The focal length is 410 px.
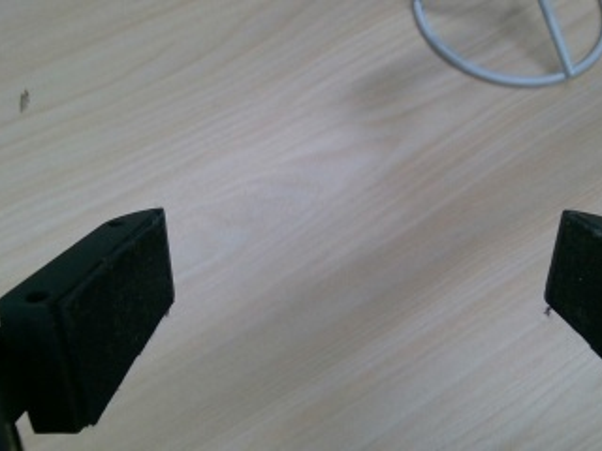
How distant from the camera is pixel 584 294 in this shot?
8.0cm

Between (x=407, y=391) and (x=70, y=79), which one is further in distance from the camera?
(x=70, y=79)

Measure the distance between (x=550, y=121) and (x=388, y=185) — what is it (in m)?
0.114

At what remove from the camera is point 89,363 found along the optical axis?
0.068m

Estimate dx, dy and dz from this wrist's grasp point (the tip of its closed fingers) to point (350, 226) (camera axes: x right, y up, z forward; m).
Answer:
(0.010, 0.001, 0.119)

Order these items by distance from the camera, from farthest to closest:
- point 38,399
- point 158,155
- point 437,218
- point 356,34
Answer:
1. point 356,34
2. point 158,155
3. point 437,218
4. point 38,399

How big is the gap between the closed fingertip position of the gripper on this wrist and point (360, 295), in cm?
11.3

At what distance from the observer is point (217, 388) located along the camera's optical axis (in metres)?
0.207

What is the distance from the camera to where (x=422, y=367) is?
0.668 feet

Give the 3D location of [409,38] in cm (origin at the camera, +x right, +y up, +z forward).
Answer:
(7.3, 12.6, 26.9)

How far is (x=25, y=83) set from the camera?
10.77 inches

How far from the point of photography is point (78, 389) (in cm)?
6.6

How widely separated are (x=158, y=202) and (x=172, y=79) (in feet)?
0.278

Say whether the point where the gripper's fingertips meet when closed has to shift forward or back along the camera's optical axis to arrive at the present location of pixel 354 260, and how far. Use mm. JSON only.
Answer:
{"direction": "forward", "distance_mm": 113}

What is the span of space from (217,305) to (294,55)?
0.167m

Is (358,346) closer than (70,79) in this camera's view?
Yes

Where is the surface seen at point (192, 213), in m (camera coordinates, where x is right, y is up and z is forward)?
(-0.061, 0.007, 0.238)

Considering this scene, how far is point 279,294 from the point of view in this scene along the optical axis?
220mm

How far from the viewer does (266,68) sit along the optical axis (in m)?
0.267

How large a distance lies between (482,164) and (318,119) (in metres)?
0.103

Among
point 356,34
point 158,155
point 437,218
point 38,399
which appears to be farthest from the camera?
point 356,34

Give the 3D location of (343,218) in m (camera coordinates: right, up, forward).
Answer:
(0.024, 0.004, 0.231)

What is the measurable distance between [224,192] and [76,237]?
0.085 meters

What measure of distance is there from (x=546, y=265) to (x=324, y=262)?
12.3 centimetres

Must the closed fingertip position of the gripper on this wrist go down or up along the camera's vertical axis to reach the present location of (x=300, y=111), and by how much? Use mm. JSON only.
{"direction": "up", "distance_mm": 73}

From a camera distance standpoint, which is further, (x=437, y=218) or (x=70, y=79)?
(x=70, y=79)

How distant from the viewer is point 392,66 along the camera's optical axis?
0.263 m
